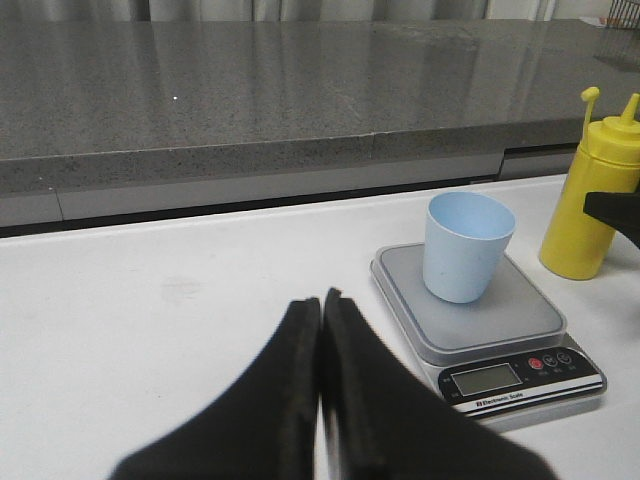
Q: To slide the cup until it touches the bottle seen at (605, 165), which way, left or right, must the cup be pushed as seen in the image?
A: Right
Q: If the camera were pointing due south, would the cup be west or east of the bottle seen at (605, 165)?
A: East
